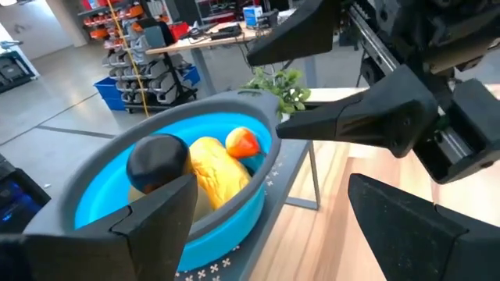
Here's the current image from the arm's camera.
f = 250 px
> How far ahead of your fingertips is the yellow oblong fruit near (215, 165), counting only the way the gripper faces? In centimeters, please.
11.9
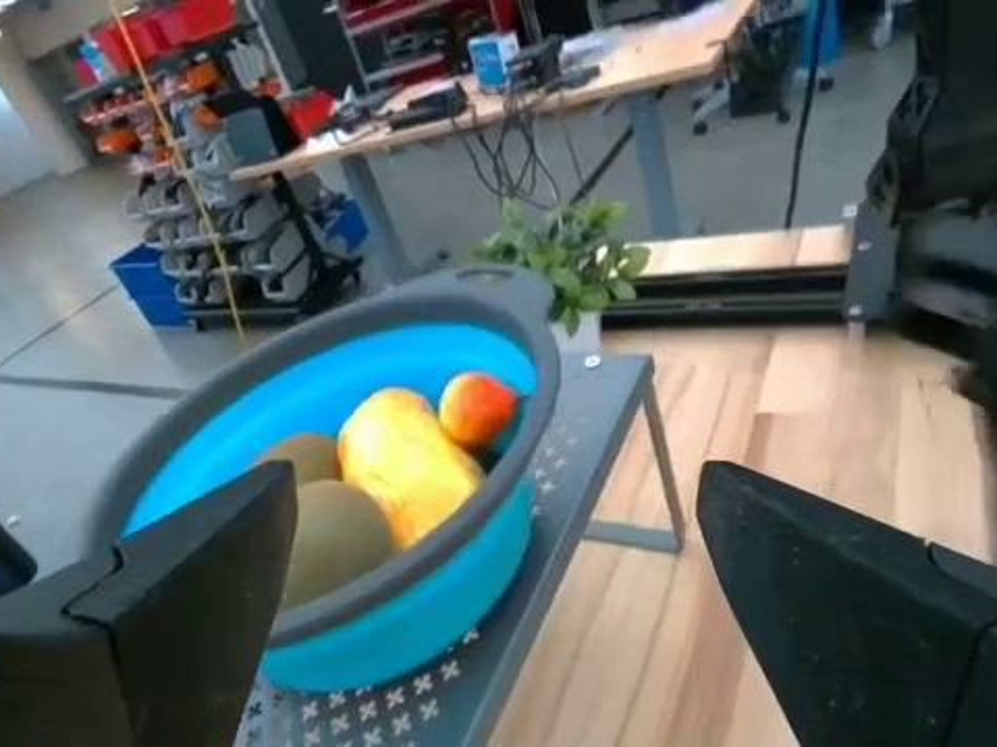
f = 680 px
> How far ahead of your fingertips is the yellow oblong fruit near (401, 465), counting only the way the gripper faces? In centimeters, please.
14.5
